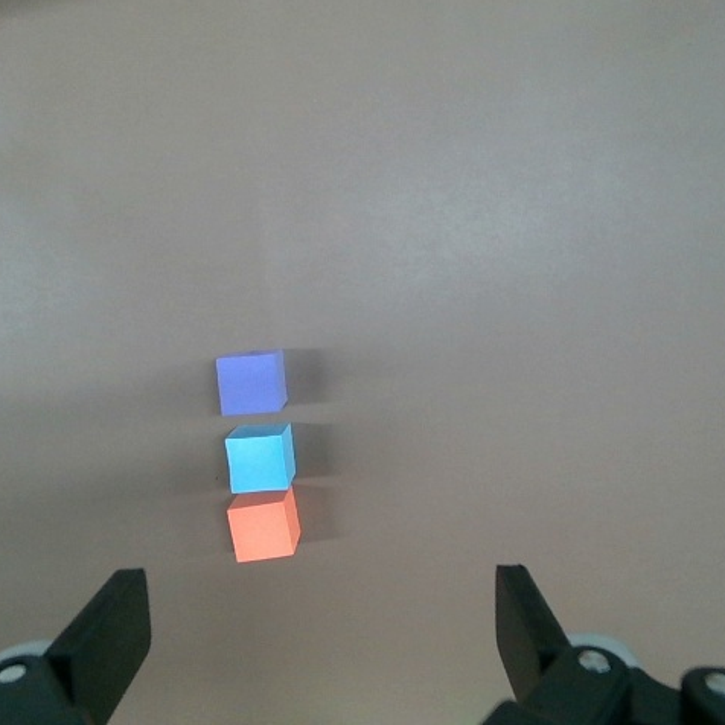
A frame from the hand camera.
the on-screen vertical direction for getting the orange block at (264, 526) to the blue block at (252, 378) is up
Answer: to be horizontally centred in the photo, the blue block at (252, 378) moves right.
